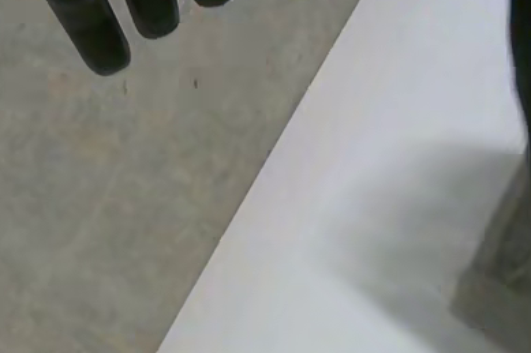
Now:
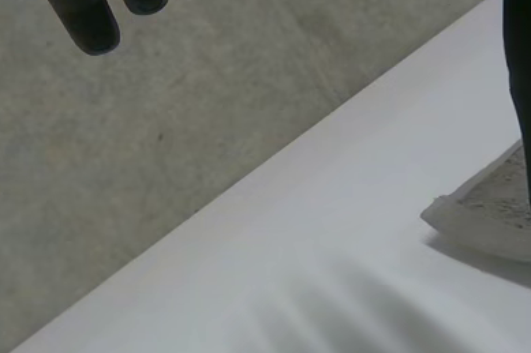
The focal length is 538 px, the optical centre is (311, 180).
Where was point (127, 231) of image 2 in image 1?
[205, 201]
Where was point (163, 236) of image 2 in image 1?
[246, 191]
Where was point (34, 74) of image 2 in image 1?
[24, 65]
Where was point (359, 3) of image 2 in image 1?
out of view
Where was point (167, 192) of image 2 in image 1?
[230, 141]
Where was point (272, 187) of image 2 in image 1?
[355, 77]
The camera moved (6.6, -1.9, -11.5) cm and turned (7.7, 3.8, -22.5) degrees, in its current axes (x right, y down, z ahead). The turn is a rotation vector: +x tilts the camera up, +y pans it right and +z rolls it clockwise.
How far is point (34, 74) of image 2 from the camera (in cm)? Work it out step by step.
In image 1: (24, 65)
Lens distortion: small
With the camera's turn undone = (24, 65) rotated by (-7.7, -3.8, 22.5) degrees = (41, 27)
Shift in y = 27 − 74 = -47 px
Pixels from centre = 27 − 180 = -153 px
Depth = (focal length × move down − pixels from centre × move ahead) ÷ shift = (538 × (-1.9) − (-153) × (-11.5)) ÷ (-47) = (-1022.2 − 1759.5) ÷ (-47) = -2781.7 ÷ (-47) = 59.2 cm
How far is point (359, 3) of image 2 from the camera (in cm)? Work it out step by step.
In image 1: out of view, so can't triangulate
Estimated depth ≈ 69.3 cm
